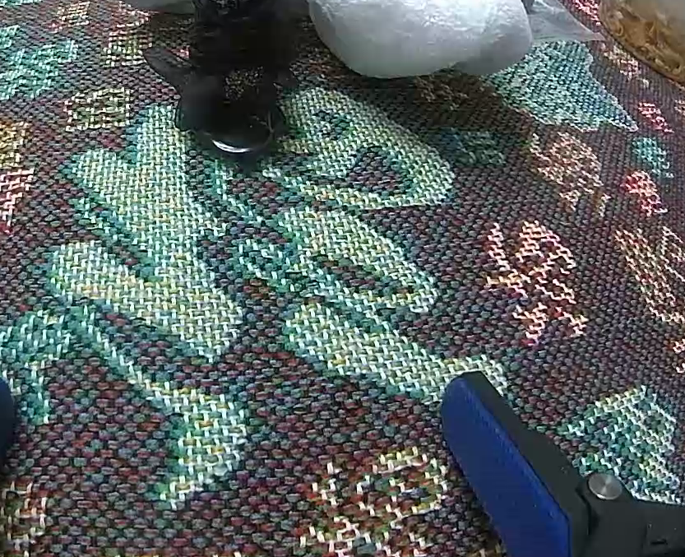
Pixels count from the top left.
> Estimate the distance that separates point (233, 385) and point (25, 531).
[a] 5.9 cm
[b] 1.3 cm
[c] 12.5 cm
[d] 2.8 cm
[a]
> depth of point (238, 13)
[a] 6.3 cm
[b] 3.2 cm
[c] 1.6 cm
[d] 12.5 cm
[d]
> Roughly how far is point (238, 13) from point (447, 39) in the actual scene?
[a] 6.0 cm
[b] 2.9 cm
[a]
